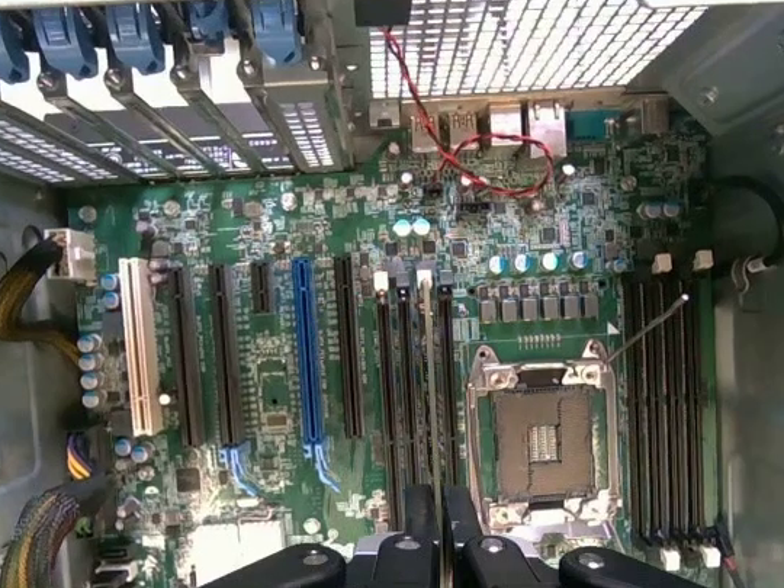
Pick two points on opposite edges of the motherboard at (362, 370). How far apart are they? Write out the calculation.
True size ≈ 32.0 cm
Edges: (86, 389), (712, 348)
Size in the image = √((712 - 86)² + (389 - 348)²) = 627 px
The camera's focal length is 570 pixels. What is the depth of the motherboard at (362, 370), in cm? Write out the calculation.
Depth = focal length × true size / size in the image = 570 × 32.0 / 627 = 29.1 cm
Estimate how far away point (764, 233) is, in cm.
25.3
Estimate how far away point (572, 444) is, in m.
0.29
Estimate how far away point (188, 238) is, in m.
0.29
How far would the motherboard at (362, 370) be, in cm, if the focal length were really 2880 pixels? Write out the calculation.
Depth = focal length × true size / size in the image = 2880 × 32.0 / 627 = 147.0 cm
